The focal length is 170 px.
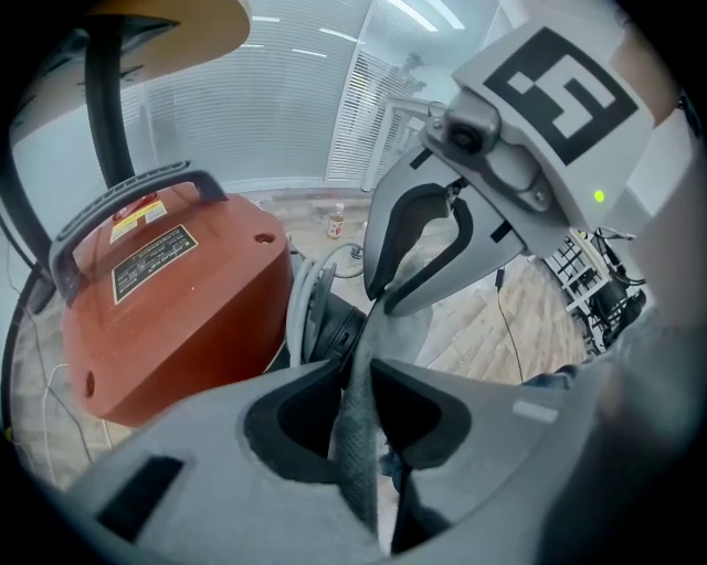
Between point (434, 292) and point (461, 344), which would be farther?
point (461, 344)

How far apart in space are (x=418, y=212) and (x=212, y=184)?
0.510 feet

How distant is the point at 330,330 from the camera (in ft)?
0.358

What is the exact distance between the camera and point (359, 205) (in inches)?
43.75

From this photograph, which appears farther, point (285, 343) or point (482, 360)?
point (482, 360)

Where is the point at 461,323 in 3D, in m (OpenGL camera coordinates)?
(0.497, -0.211, -0.674)

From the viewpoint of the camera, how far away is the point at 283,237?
0.317ft

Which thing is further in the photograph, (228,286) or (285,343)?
(285,343)

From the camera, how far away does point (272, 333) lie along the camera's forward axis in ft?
0.306

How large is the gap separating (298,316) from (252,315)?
0.031m

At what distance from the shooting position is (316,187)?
1140mm

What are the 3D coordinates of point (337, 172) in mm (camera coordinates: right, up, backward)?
(-119, 804, -1141)

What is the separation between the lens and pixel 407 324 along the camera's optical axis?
139 millimetres

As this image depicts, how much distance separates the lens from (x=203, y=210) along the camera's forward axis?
96mm

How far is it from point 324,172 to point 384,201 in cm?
125.7

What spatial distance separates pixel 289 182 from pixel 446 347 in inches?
51.77

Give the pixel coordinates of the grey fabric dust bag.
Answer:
(357, 441)

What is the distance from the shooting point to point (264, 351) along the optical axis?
89 millimetres
